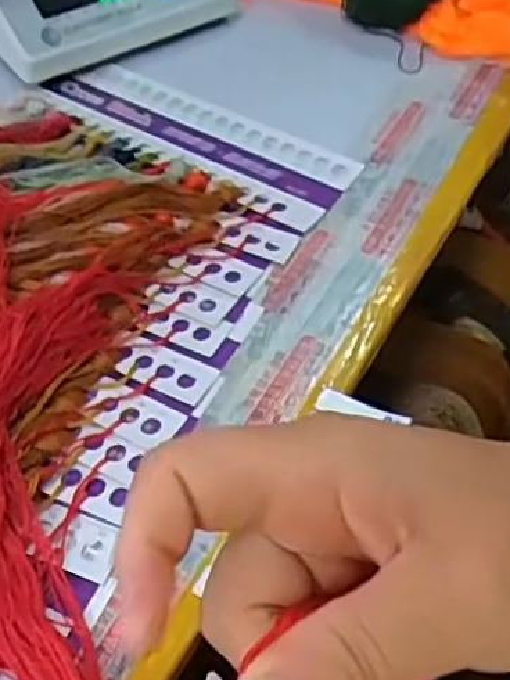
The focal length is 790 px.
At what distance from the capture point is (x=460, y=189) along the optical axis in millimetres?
539

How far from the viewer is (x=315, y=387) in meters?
0.435

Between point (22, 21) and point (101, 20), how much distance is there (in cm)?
5.9

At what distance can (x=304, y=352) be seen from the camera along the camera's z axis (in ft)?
1.478

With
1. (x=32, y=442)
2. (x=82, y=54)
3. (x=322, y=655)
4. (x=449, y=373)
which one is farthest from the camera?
(x=449, y=373)

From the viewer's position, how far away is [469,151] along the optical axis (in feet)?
1.838

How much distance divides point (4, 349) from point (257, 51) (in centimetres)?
37.6

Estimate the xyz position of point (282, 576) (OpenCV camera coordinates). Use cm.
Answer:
(0.6, 5.7, 18.7)

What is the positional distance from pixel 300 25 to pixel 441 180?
0.197 m

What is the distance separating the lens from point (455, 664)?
16.6cm

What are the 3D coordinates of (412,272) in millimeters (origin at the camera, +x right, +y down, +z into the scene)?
(94, -40, 492)

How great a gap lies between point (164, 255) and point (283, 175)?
11.9 cm

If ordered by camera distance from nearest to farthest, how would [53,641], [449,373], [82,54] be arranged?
[53,641] → [82,54] → [449,373]

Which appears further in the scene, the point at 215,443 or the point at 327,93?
the point at 327,93

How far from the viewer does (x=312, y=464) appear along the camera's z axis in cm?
18.4

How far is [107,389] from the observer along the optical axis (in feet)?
1.387

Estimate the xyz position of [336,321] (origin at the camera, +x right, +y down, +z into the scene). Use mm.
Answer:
(46, -10, 468)

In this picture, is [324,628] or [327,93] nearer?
[324,628]

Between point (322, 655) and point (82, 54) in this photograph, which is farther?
point (82, 54)

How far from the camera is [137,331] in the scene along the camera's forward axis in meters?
0.446

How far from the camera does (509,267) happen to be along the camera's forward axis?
852 mm

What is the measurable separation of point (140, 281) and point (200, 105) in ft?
0.621

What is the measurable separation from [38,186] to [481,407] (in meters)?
0.523
